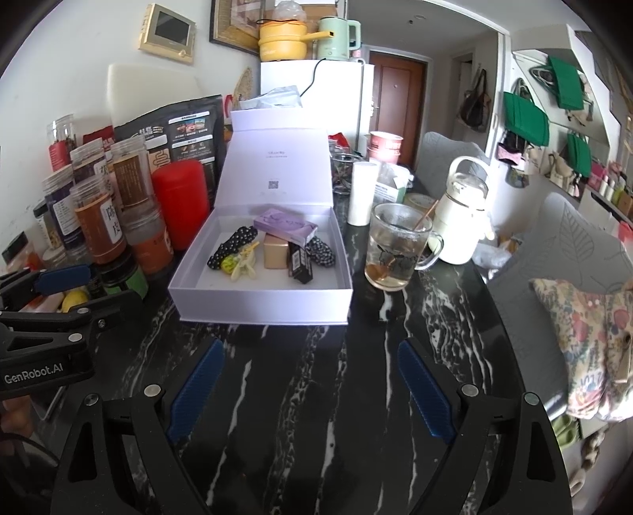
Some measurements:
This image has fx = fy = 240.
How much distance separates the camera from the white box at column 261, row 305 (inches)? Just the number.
10.8
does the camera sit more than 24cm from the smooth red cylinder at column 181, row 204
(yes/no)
Yes.
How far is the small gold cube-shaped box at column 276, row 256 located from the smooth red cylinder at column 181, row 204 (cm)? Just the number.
18.6
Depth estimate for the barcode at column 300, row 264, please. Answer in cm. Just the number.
33.6
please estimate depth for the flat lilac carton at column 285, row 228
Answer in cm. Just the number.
35.5
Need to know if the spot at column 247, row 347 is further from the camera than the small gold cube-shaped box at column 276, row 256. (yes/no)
No.
